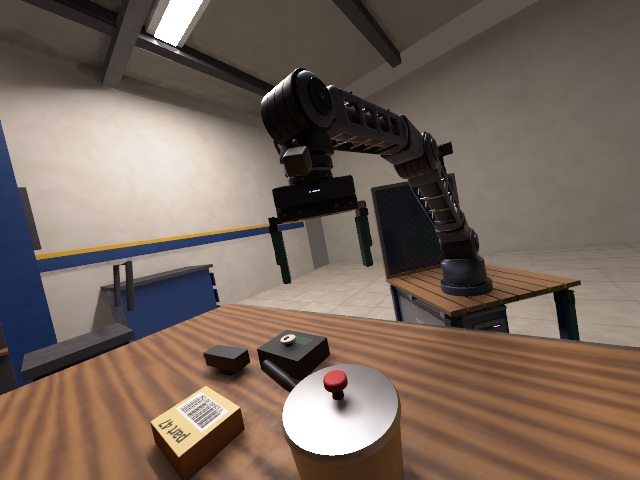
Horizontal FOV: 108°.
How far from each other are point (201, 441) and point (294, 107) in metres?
0.578

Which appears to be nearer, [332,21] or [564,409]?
[564,409]

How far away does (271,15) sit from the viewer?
11.001ft

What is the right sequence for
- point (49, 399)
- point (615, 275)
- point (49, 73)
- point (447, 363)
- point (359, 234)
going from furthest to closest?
point (49, 73), point (615, 275), point (49, 399), point (447, 363), point (359, 234)

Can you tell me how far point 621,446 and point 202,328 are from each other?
4.380 ft

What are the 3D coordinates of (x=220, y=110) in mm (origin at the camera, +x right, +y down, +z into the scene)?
(-2236, -2910, 5214)

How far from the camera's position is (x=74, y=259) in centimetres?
320.2

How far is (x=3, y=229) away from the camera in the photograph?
1.941m

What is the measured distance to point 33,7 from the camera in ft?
8.851

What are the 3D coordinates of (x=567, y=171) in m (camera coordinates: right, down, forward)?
(4.418, -1.223, 4.141)

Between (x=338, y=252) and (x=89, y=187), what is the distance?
5.837 meters

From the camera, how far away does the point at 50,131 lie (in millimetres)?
3184

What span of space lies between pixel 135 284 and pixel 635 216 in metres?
7.534

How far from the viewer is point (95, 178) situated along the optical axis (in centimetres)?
348.1

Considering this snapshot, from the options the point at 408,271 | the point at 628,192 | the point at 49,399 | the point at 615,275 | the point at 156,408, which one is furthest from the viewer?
the point at 628,192

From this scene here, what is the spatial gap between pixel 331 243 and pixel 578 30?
21.310 feet

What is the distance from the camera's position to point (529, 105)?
4303mm

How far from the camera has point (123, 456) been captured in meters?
0.479

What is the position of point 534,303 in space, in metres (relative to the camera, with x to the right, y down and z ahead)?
(2.314, 0.685, 2.503)

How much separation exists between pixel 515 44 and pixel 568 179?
2668mm

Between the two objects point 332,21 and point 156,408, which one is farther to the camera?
point 332,21

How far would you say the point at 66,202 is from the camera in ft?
10.573

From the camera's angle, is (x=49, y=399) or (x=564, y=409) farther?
(x=49, y=399)
